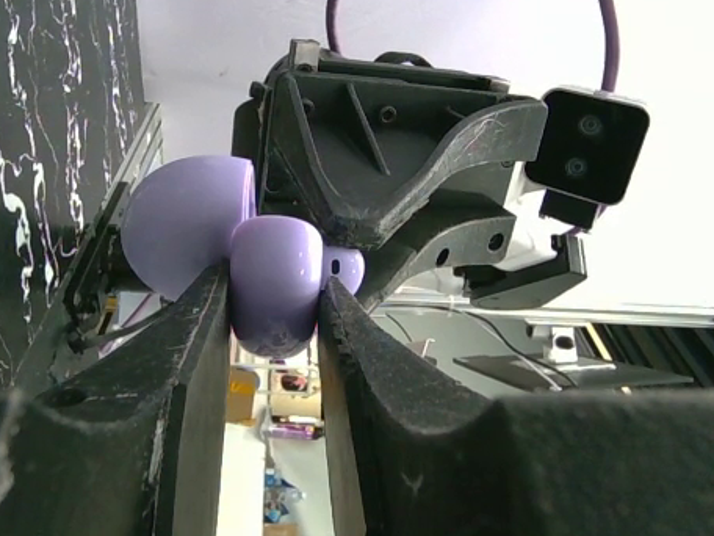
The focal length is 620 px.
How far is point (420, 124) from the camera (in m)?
0.217
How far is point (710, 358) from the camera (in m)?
2.591
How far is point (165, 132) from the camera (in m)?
0.841
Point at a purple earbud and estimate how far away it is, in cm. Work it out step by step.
Position in the image: (277, 249)
Edge pixels: (277, 217), (277, 358)
Size in the image = 358 − 217 = 141 px
True size ≈ 3.2 cm
Distance = focal length × true size / size in the image = 620 × 3.2 / 141 = 14.1 cm
